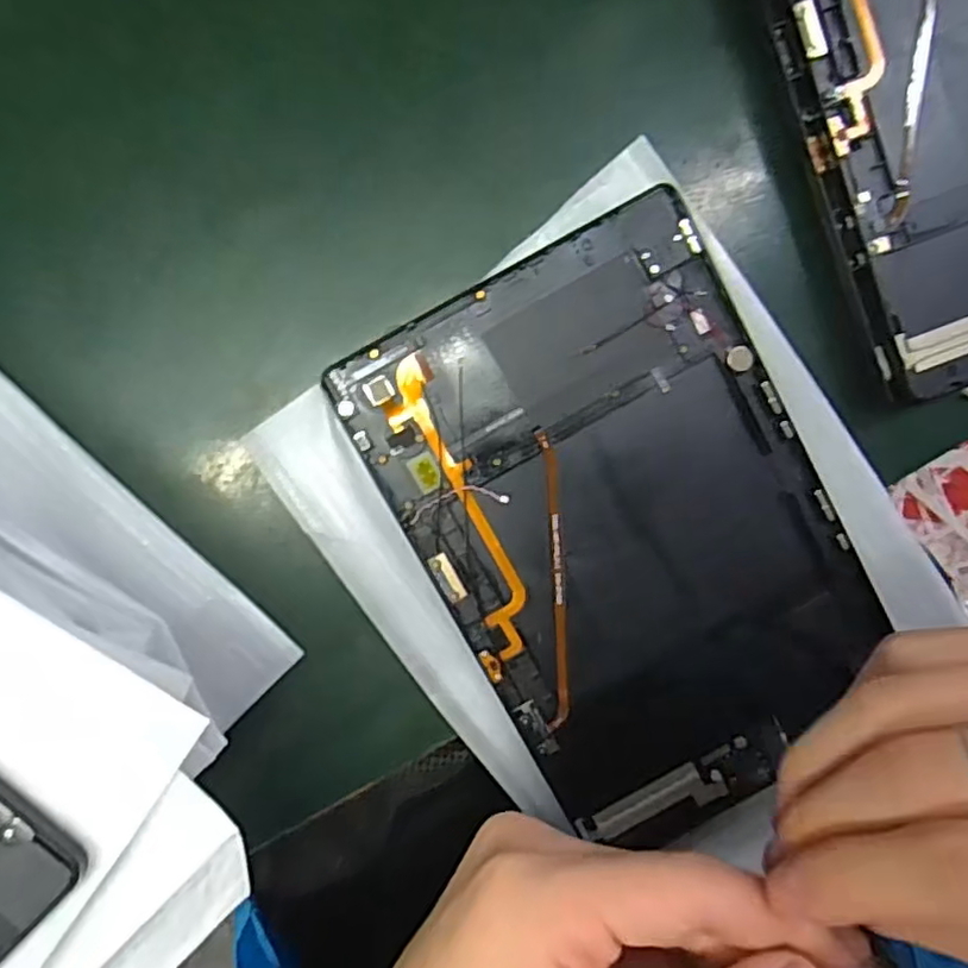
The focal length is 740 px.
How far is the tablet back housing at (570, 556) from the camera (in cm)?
29.8
